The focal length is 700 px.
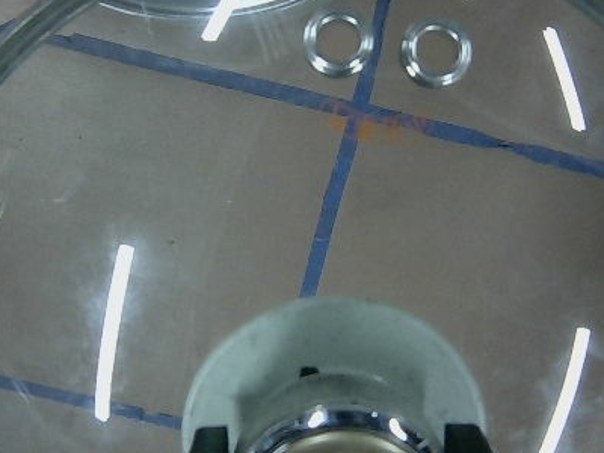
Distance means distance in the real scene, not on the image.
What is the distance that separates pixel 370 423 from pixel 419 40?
30.9cm

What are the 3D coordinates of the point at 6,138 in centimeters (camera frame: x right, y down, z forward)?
(-18.2, -5.4, 42.7)

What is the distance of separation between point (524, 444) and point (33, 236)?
13.88 inches

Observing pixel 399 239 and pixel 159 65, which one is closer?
pixel 159 65

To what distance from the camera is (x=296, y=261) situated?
448 mm

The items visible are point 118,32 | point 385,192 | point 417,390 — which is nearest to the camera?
point 417,390

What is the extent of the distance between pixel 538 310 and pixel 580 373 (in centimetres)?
5.4

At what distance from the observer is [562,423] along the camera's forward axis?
1.565ft

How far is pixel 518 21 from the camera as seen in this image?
40.2cm

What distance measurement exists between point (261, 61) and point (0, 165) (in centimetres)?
17.5

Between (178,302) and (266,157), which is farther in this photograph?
(178,302)

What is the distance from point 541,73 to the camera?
0.41 m

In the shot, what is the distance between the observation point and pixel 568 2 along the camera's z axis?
0.599 feet

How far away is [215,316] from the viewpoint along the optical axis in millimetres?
459

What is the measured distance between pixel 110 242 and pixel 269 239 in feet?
0.33

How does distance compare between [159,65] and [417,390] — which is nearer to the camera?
[417,390]

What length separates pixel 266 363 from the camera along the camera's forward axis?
0.16m

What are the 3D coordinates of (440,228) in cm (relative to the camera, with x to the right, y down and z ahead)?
(8.6, 0.1, 43.9)

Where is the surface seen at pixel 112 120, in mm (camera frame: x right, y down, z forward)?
(-115, -65, 422)

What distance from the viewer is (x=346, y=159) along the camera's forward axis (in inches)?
16.84

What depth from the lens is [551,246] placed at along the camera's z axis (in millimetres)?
442

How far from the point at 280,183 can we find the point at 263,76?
0.07 m

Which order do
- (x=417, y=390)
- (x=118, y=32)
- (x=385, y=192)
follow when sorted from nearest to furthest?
1. (x=417, y=390)
2. (x=118, y=32)
3. (x=385, y=192)
